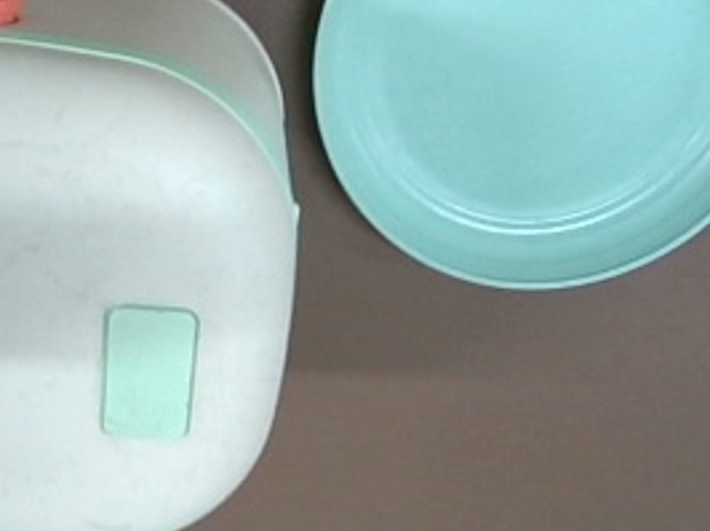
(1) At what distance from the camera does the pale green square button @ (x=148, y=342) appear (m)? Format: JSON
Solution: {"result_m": 0.287}
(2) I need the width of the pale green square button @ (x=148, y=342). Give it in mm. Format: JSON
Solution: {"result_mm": 25}
